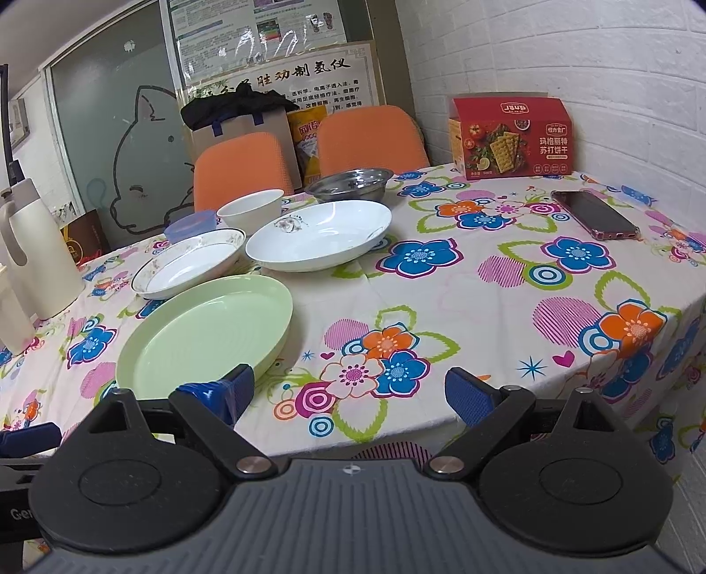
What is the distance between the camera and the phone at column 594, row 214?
Approximately 13.4 inches

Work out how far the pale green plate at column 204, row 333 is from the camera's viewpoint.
Approximately 11.6 inches

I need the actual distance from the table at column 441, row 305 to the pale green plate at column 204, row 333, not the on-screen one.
Approximately 8.7 inches

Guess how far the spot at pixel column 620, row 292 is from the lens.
Approximately 8.9 inches

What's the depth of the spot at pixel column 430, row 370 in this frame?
Approximately 8.3 inches

